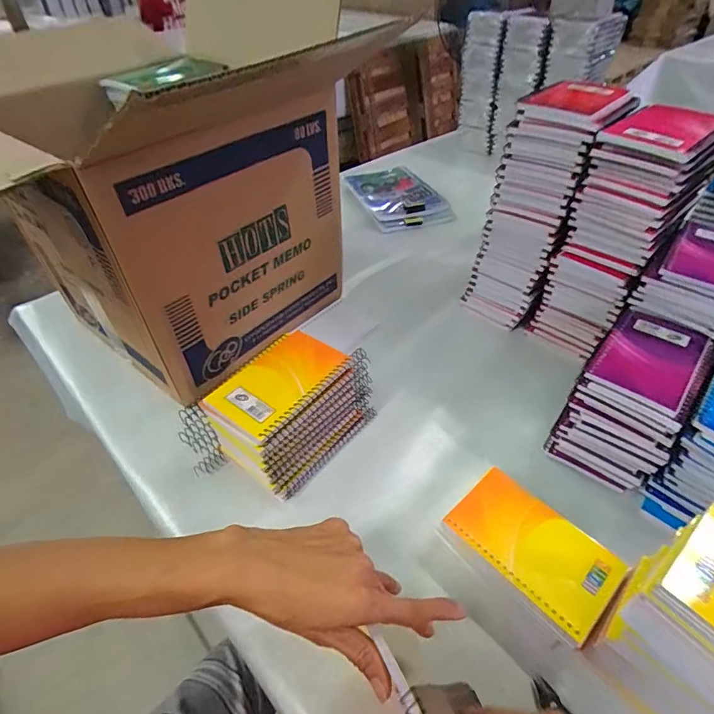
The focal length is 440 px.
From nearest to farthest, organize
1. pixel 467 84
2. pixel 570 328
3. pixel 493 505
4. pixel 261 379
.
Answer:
pixel 493 505, pixel 261 379, pixel 570 328, pixel 467 84

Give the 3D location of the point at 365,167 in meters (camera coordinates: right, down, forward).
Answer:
(0.022, -0.487, 1.125)

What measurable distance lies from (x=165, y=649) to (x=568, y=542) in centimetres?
114.0

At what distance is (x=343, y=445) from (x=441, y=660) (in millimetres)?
221

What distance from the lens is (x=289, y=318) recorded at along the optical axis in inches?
24.35

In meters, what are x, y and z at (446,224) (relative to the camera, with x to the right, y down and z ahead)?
(0.183, -0.270, 0.894)

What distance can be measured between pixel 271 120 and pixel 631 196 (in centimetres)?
38.0

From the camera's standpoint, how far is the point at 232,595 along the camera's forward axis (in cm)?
28.3

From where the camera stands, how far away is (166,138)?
0.382 m

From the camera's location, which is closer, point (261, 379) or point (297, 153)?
point (261, 379)

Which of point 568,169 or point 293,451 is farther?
point 568,169

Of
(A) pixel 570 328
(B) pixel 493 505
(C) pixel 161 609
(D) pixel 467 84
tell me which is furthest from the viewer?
(D) pixel 467 84

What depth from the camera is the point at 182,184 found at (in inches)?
16.09

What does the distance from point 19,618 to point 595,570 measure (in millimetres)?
419

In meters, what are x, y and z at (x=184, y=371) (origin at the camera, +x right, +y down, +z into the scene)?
(-0.202, 0.017, 0.513)

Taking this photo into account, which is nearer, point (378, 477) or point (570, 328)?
point (378, 477)

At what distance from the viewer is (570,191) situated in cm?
50.0

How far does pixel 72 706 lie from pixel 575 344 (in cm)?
133.2

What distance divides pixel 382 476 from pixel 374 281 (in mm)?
370

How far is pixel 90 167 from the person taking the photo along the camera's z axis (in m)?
0.340

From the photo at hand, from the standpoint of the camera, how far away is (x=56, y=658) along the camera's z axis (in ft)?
3.393

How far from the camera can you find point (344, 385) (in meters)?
0.457

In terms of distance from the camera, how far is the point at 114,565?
296 millimetres
